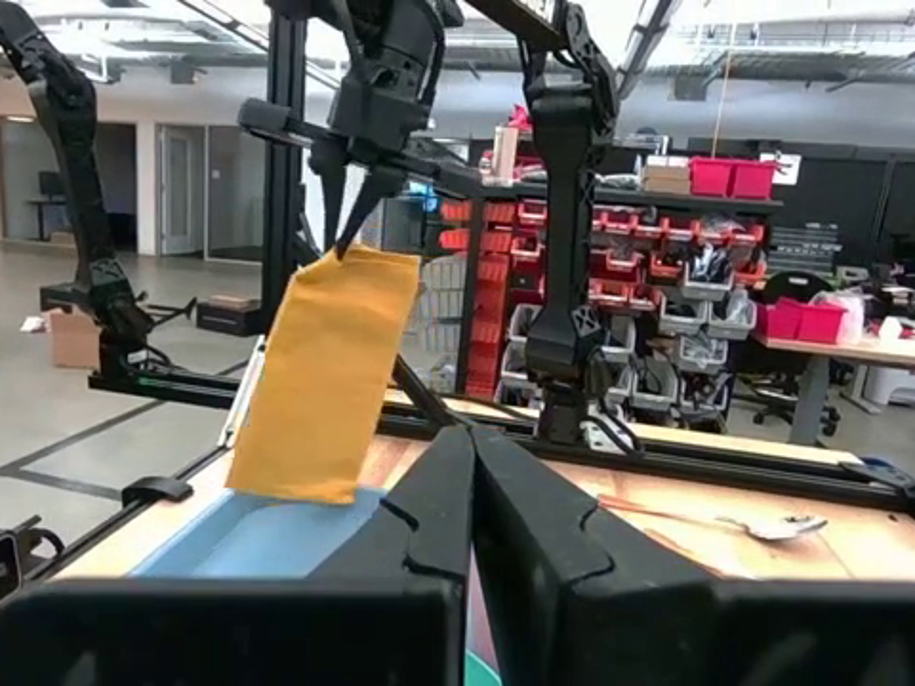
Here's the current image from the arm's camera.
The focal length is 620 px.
The width across the yellow-orange napkin works out to 10.1 centimetres.
The physical length of the yellow-orange napkin comes to roughly 21.6 centimetres.
Looking through the camera, the yellow-orange napkin is about 49.7 centimetres away.
